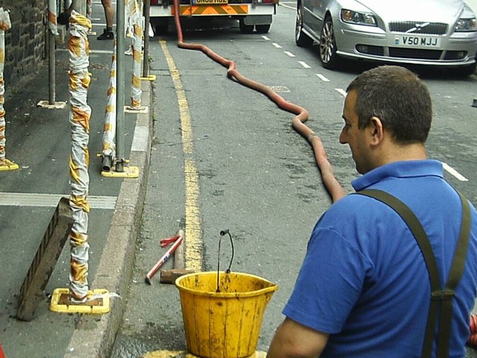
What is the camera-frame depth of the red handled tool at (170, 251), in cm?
609.6
